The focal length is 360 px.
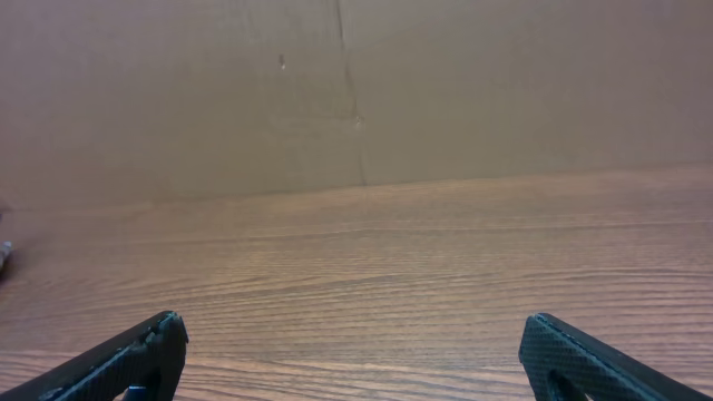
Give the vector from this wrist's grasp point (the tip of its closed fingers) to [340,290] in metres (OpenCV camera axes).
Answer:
(-0.014, 0.066, 0.306)

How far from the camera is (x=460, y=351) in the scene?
304 mm

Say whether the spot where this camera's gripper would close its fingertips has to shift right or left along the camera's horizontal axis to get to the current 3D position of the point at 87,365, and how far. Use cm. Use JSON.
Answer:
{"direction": "left", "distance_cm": 4.7}

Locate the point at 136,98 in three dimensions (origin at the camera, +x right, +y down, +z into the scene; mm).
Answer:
(-382, -177, 631)

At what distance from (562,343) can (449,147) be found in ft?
1.76

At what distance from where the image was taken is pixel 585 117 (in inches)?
21.08

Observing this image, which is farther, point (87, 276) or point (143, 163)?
point (143, 163)

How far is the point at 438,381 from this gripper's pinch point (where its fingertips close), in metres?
0.23

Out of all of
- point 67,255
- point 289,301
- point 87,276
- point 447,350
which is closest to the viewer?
point 447,350

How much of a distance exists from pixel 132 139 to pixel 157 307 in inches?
15.50

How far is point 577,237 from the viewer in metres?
0.42

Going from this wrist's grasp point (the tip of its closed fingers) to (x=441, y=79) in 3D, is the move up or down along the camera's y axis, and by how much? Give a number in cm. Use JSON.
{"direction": "up", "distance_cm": 21.4}

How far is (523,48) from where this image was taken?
50.5 centimetres

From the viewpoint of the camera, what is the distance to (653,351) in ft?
0.91

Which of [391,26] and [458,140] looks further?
[458,140]

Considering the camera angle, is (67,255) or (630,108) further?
(67,255)

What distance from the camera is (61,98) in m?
0.65

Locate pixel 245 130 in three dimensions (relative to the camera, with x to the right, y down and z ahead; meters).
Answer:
(-0.188, -0.119, 0.630)

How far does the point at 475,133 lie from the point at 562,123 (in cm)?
12.7

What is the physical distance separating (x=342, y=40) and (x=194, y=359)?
455 mm

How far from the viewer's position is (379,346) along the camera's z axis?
322 mm

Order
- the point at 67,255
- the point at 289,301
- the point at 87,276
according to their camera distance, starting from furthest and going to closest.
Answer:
the point at 67,255
the point at 87,276
the point at 289,301

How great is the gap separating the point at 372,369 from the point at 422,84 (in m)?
0.41

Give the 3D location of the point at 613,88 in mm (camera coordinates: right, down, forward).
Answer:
(372, -158, 511)

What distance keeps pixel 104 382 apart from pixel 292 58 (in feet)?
1.82

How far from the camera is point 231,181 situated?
685 millimetres

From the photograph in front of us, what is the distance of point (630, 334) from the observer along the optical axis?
0.29 meters
